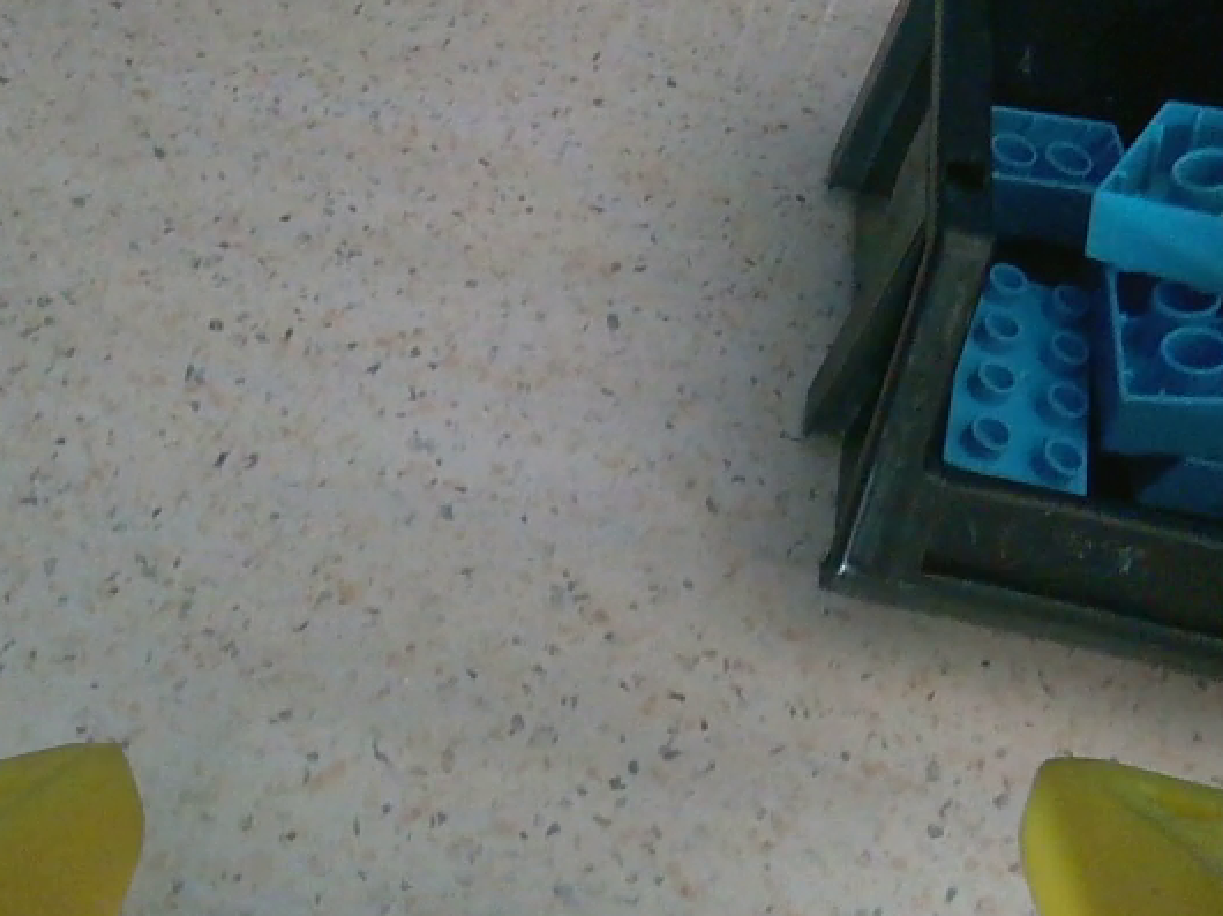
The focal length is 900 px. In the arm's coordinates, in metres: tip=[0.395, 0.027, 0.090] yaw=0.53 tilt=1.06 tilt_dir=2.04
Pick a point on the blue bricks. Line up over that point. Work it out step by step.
Blue bricks: at (1025, 372)
Going straight down, the gripper lands at: (527, 912)
Error right in the image ≈ 0.108 m
Error up in the image ≈ 0.111 m
Image right, in the arm's axes = (cos(yaw), sin(yaw)) = (cos(0.53), sin(0.53)) = (0.863, 0.506)
Image up, in the arm's axes = (-sin(yaw), cos(yaw)) = (-0.506, 0.863)
Move = error right × image right + error up × image up = 0.108 × (0.863, 0.506) + 0.111 × (-0.506, 0.863) = (0.037, 0.150) m
Goal = tip + move = (0.395, 0.027) + (0.037, 0.150) = (0.432, 0.177) m
Length of the move = √(0.037² + 0.150²) = 0.154 m
Lined up before the move (within 0.02 m)? 0.154 ≥ 0.02, so no
